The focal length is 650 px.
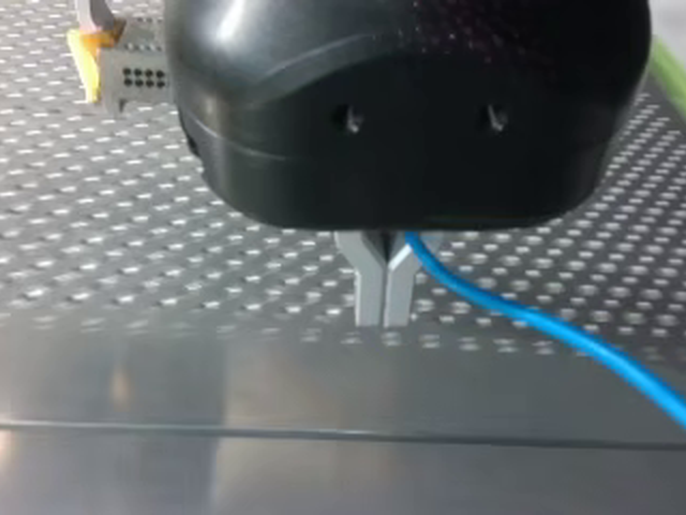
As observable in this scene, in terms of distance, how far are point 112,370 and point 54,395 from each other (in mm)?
25

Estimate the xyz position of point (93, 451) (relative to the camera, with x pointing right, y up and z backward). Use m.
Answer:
(-0.096, -0.075, -0.249)

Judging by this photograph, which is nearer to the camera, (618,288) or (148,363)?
(148,363)

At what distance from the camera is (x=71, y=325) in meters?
0.292

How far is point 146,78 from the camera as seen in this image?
0.248 metres

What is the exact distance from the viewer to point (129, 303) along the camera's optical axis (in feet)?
1.006

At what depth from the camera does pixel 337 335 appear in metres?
0.314

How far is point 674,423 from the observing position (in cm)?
30.9

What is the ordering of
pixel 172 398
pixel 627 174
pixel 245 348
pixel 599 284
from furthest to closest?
pixel 627 174
pixel 599 284
pixel 245 348
pixel 172 398

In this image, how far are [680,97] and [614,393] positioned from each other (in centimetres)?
38.5

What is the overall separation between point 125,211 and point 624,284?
0.286 meters

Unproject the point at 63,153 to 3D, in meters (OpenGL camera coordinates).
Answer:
(-0.163, 0.061, -0.382)

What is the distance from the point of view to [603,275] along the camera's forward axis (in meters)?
0.383

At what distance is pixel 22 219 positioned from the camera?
0.335 meters

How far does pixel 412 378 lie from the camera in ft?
0.992

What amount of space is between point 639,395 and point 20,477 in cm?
27.6

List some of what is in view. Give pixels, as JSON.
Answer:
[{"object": "blue cable", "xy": [584, 346]}]

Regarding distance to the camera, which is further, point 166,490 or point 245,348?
point 245,348
